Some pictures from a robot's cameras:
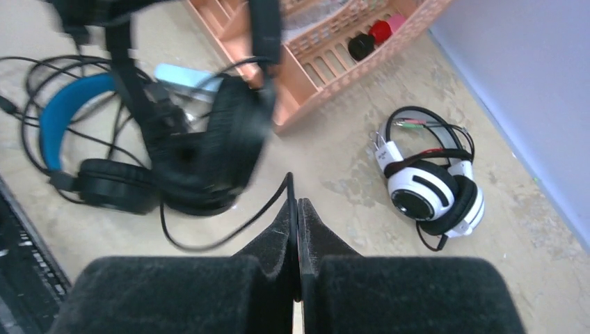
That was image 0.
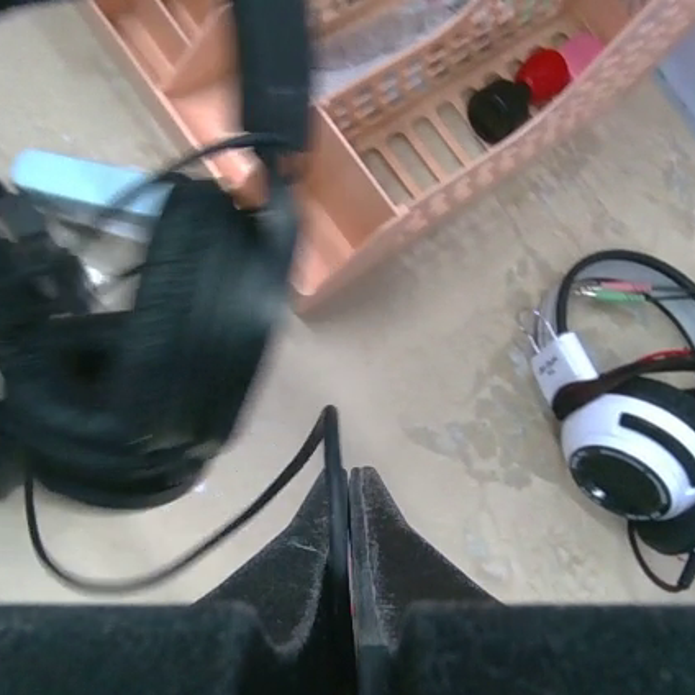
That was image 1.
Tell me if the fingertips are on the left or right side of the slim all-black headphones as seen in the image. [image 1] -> right
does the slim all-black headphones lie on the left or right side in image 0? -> left
